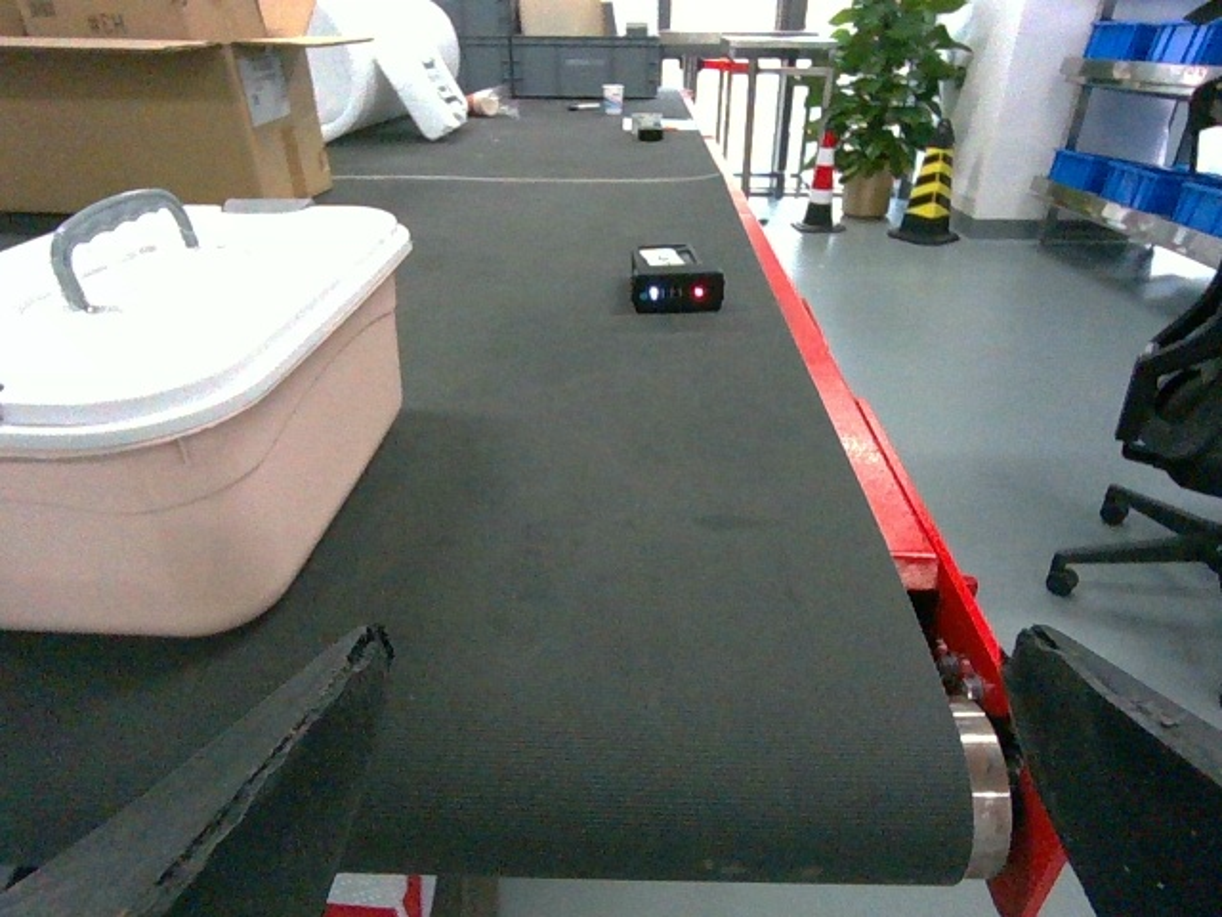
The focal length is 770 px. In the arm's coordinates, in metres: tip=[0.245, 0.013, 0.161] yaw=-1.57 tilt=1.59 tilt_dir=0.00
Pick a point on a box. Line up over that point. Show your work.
Box: pixel (172, 516)
Spot straight below the gripper: below the picture
Error right in the picture: about -0.213 m
Error up in the picture: about 0.206 m
Picture right, in the arm's axes = (cos(yaw), sin(yaw)) = (cos(-1.57), sin(-1.57)) = (0.001, -1.000)
Picture up, in the arm's axes = (-sin(yaw), cos(yaw)) = (1.000, 0.001)
Move = error right * picture right + error up * picture up = -0.213 * (0.001, -1.000) + 0.206 * (1.000, 0.001) = (0.206, 0.213) m
Target = tip + move = (0.245, 0.013) + (0.206, 0.213) = (0.451, 0.226) m
Length of the move = sqrt(0.206^2 + 0.213^2) = 0.296 m
Lined up to begin with (within 0.02 m)? 0.296 >= 0.02, so no
